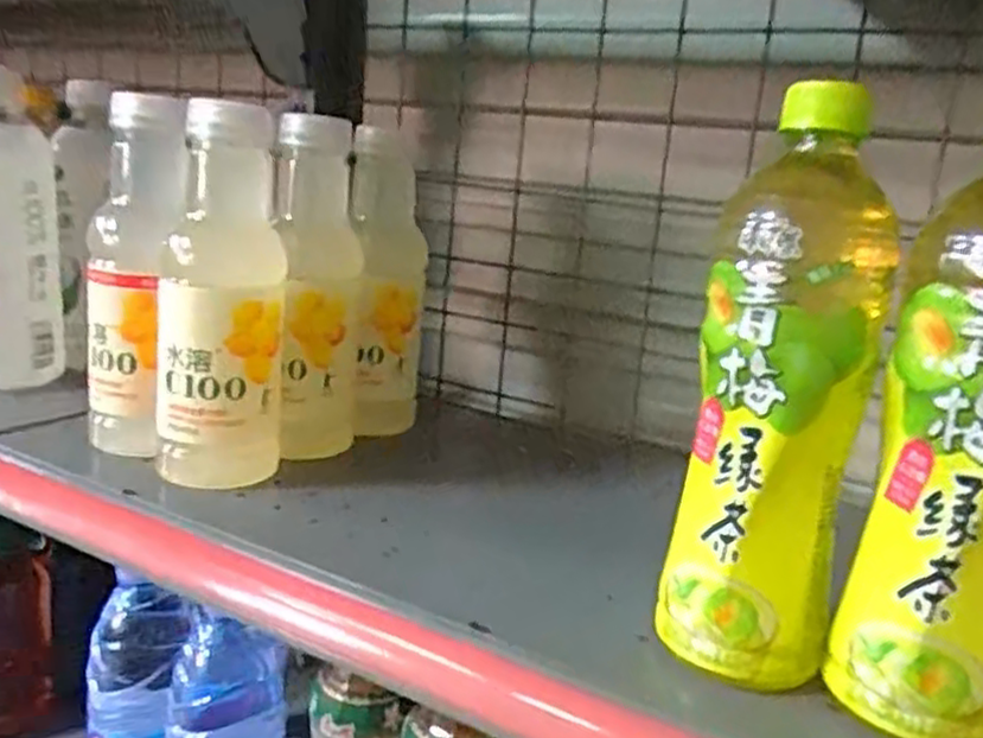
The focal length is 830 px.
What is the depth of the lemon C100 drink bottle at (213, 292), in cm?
45.3
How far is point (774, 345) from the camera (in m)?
0.28
